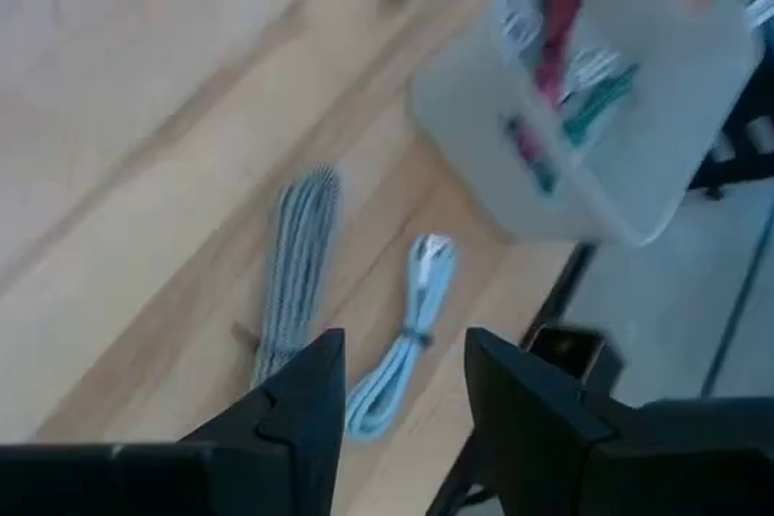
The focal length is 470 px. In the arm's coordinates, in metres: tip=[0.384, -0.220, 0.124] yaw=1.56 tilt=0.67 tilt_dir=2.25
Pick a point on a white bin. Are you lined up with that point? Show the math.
White bin: at (693, 43)
Where the gripper would land if lowered straight down: (246, 318)
Gap right in the image: about 0.276 m
Gap up in the image: about 0.174 m
Image right, in the arm's axes = (cos(yaw), sin(yaw)) = (cos(1.56), sin(1.56)) = (0.011, 1.000)
Image up, in the arm's axes = (-sin(yaw), cos(yaw)) = (-1.000, 0.011)
Move = gap right * image right + gap up * image up = 0.276 * (0.011, 1.000) + 0.174 * (-1.000, 0.011) = (-0.171, 0.278) m
Goal = tip + move = (0.384, -0.220) + (-0.171, 0.278) = (0.213, 0.058) m
Distance to move = sqrt((-0.171)^2 + 0.278^2) = 0.326 m
Lined up (within 0.02 m)? 0.326 >= 0.02, so no
